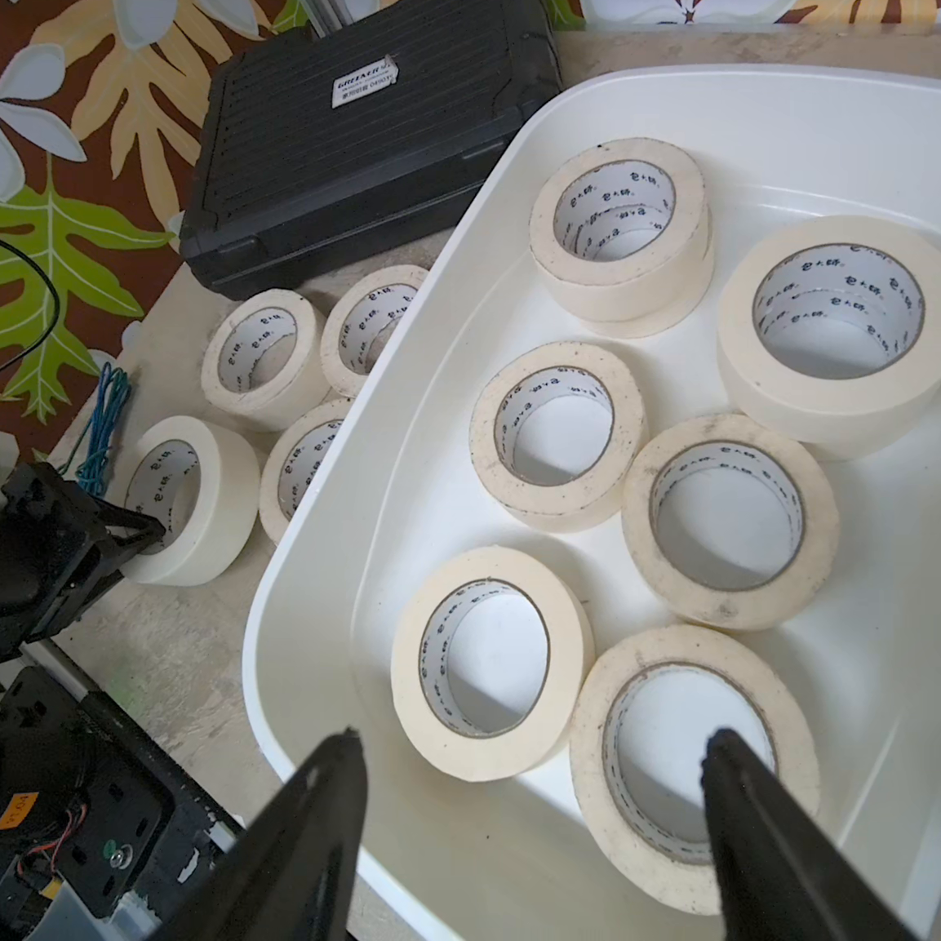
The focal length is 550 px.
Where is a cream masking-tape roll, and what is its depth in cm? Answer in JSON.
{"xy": [678, 684], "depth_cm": 30.9}
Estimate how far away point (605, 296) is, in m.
0.344
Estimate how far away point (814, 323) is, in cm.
36.6
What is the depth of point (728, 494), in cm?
34.1
